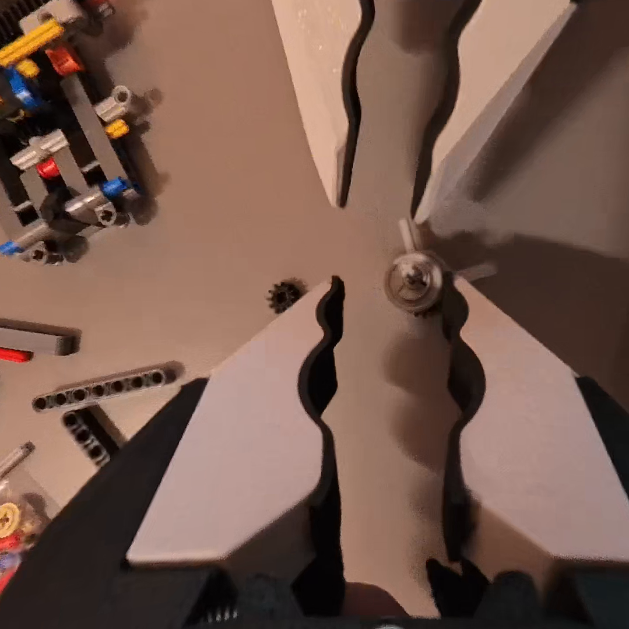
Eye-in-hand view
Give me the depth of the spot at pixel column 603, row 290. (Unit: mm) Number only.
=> 166
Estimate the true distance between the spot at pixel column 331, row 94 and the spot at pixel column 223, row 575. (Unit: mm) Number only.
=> 104
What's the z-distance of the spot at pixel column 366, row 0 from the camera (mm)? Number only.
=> 106
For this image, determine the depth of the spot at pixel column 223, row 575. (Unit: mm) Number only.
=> 64
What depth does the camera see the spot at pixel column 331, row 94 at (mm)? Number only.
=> 117
